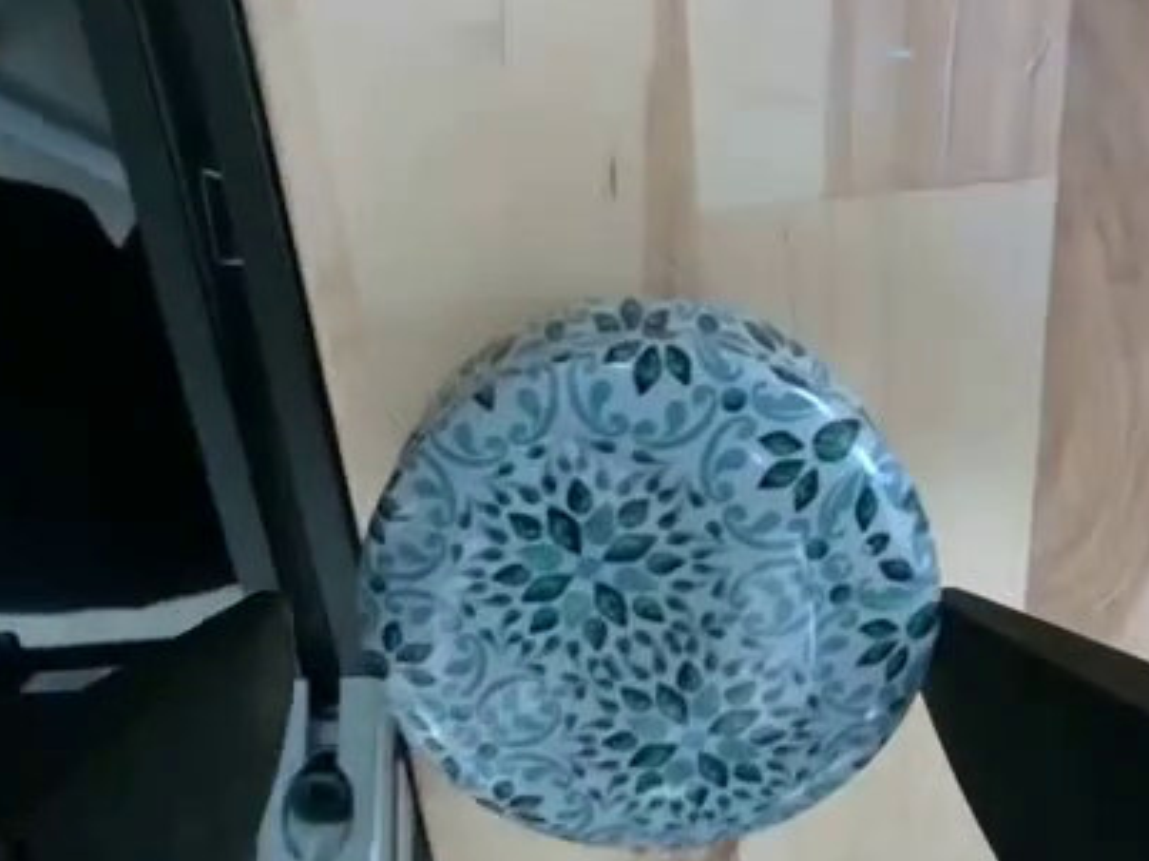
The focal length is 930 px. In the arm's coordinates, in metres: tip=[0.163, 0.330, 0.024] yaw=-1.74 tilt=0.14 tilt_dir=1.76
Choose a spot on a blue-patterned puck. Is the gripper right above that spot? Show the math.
Blue-patterned puck: pixel (651, 568)
Spot straight below the gripper: (632, 646)
Error right in the image ~ 0.002 m
Error up in the image ~ 0.013 m
Image right, in the arm's axes = (cos(yaw), sin(yaw)) = (cos(-1.74), sin(-1.74)) = (-0.168, -0.986)
Image up, in the arm's axes = (-sin(yaw), cos(yaw)) = (0.986, -0.168)
Move = error right * image right + error up * image up = 0.002 * (-0.168, -0.986) + 0.013 * (0.986, -0.168) = (0.012, -0.004) m
Target = tip + move = (0.163, 0.330) + (0.012, -0.004) = (0.175, 0.326) m
Distance to move = sqrt(0.012**2 + (-0.004)**2) = 0.013 m
Lined up (within 0.02 m)? 0.013 < 0.02, so yes
